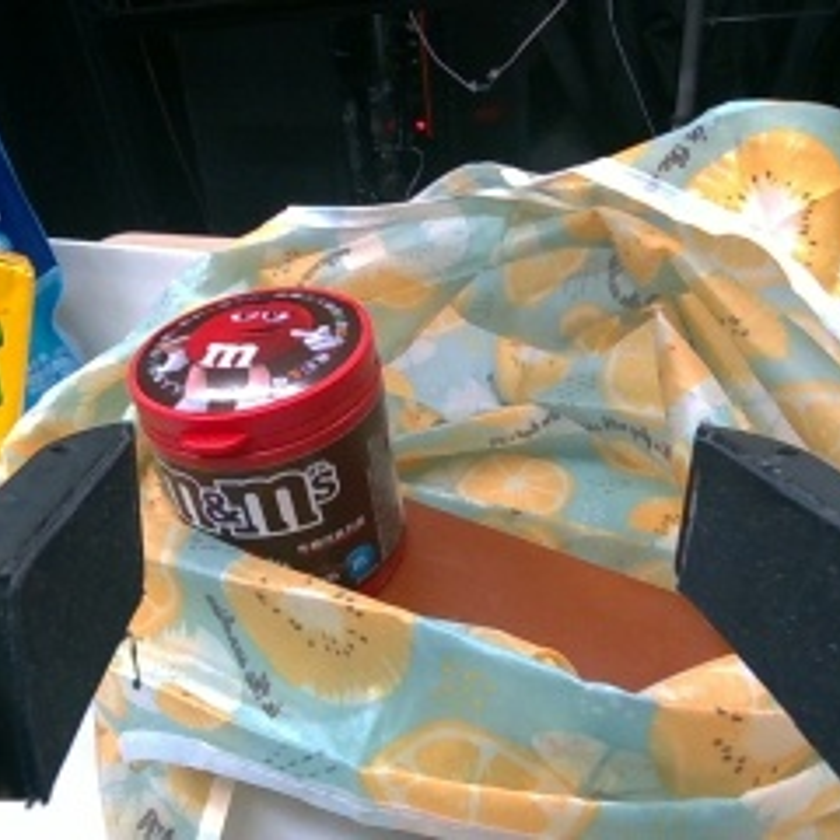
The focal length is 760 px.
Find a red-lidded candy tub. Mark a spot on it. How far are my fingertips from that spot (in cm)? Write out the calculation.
Where the fingertips would meet: pixel (401, 464), depth ≈ 11.2 cm
Red-lidded candy tub: pixel (274, 428), depth ≈ 17.3 cm
Ahead = object depth − fingertip depth = 17.3 − 11.2 = 6.1 cm
Right of the fingertips ≈ -2.4 cm
Down from the fingertips ≈ -0.4 cm
Total distance = √(ahead² + right² + down²) = √(6.1² + (-2.4)² + (-0.4)²) = 6.6 cm
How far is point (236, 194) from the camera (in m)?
1.649
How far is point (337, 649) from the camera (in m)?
0.166
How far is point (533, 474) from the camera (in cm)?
31.9
